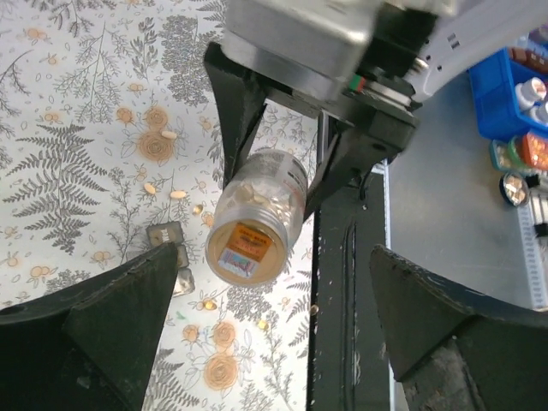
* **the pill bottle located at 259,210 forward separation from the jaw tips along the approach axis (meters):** 0.022
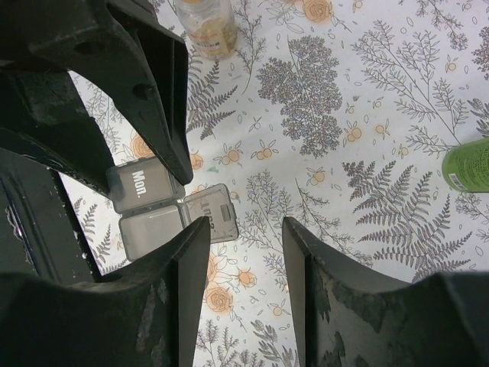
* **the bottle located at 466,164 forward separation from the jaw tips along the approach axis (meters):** 0.103
